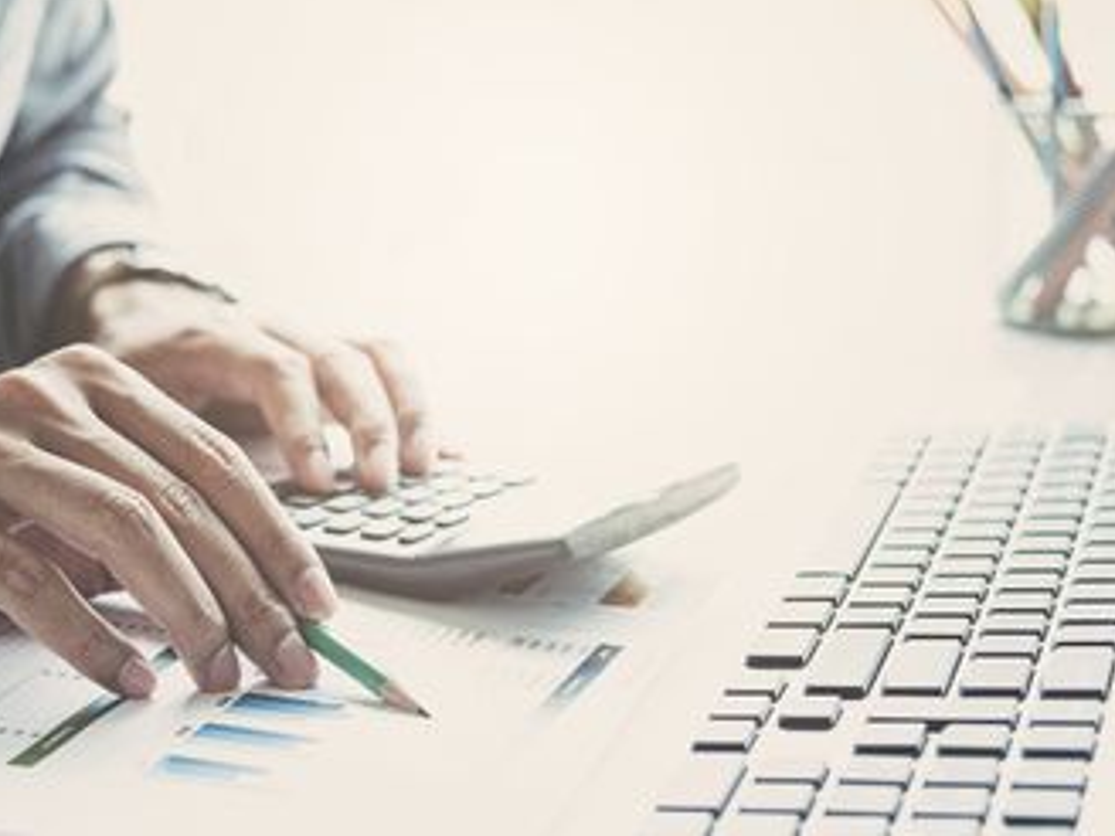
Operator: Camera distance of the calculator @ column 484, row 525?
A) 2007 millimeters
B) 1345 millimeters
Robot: B) 1345 millimeters
